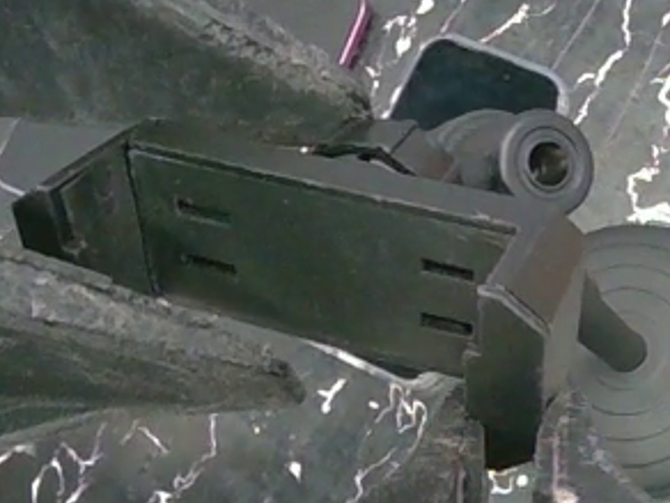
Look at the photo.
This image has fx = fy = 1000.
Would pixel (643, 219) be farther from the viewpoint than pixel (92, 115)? yes
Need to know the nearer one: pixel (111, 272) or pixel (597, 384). pixel (111, 272)
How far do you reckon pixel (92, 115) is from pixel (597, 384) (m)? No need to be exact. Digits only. 0.26
